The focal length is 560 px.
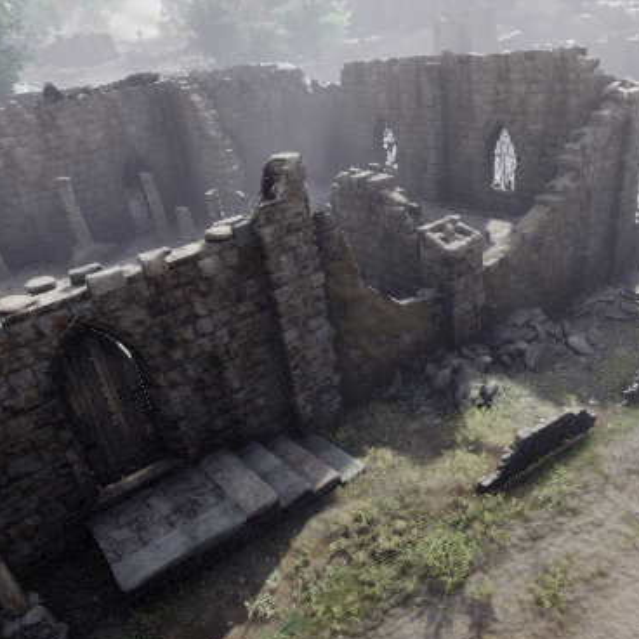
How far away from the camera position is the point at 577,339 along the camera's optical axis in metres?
17.0

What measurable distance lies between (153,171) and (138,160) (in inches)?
54.0

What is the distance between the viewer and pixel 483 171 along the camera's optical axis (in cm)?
2578

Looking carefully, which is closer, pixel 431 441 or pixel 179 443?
pixel 179 443

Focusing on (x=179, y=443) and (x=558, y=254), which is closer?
(x=179, y=443)

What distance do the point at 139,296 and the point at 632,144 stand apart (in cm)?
1828

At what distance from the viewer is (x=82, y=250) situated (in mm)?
26869

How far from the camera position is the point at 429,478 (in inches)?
498

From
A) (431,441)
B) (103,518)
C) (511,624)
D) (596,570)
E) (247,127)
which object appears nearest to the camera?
(511,624)

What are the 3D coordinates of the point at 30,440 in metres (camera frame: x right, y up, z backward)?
(-5.22, -2.22, -11.18)

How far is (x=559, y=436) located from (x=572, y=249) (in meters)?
9.65

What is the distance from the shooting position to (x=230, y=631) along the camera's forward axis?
33.2 ft

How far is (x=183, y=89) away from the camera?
2693cm

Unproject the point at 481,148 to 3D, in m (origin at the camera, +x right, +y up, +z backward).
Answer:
(7.77, 8.12, -25.42)

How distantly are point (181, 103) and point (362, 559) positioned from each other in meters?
24.1

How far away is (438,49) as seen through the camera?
54.1 meters

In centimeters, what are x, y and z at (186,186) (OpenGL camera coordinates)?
(-688, 716, -3119)

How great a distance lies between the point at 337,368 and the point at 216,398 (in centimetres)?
331

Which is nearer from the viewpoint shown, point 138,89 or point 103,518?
point 103,518

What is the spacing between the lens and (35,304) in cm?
1061

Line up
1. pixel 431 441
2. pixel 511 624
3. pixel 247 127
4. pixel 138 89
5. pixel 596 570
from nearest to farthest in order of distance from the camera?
pixel 511 624 → pixel 596 570 → pixel 431 441 → pixel 138 89 → pixel 247 127

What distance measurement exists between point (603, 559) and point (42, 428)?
10.8 meters

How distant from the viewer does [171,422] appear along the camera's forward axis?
1271 centimetres
